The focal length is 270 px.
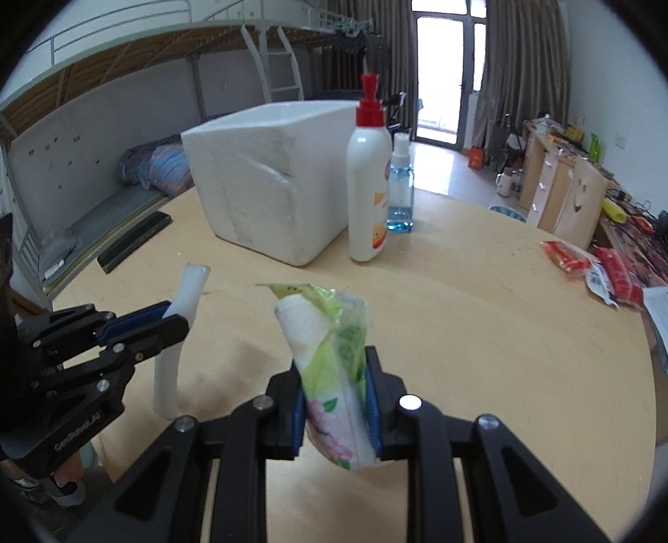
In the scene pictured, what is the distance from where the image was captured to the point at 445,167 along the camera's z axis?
2.544m

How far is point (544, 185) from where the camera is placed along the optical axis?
3.768 feet

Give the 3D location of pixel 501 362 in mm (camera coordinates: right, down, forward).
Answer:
(151, 80, 191)

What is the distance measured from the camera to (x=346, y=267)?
0.293 metres

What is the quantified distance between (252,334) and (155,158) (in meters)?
1.491

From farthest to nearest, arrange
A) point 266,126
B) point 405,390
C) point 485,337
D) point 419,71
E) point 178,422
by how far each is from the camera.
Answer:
point 419,71, point 485,337, point 266,126, point 405,390, point 178,422

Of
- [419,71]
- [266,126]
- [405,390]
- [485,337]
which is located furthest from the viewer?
[419,71]

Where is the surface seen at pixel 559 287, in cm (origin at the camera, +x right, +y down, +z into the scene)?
(29.4, 1.6, 24.9)

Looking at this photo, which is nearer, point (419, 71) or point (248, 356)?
point (248, 356)

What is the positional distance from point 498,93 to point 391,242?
326.5 cm

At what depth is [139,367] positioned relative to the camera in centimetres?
20.0

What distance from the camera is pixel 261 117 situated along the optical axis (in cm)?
33.6

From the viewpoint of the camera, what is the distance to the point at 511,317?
0.741 feet

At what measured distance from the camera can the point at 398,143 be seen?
26.9 cm

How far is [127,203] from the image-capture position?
4.129 ft

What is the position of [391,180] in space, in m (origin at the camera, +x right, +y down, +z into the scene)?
(0.069, -0.109, 0.297)

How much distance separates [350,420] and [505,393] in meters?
0.171

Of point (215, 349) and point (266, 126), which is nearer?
point (266, 126)

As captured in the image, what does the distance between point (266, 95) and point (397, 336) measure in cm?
184.6

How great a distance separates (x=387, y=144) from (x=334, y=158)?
2.56 inches

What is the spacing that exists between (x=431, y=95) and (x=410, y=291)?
12.087 feet

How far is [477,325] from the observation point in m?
0.224

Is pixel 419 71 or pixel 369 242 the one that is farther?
pixel 419 71
